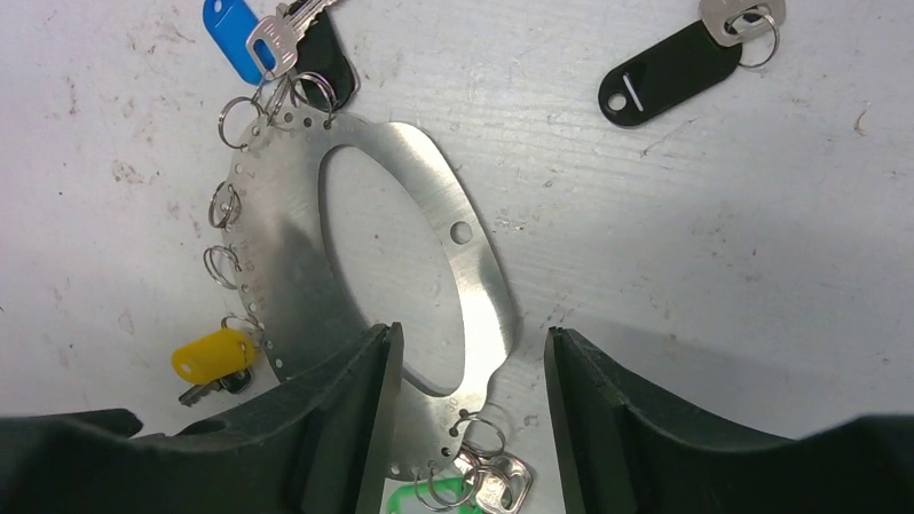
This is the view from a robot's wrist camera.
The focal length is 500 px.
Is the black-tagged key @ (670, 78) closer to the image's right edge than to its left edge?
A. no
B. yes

B. yes

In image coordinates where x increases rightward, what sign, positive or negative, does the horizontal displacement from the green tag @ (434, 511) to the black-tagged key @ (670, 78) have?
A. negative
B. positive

B. positive

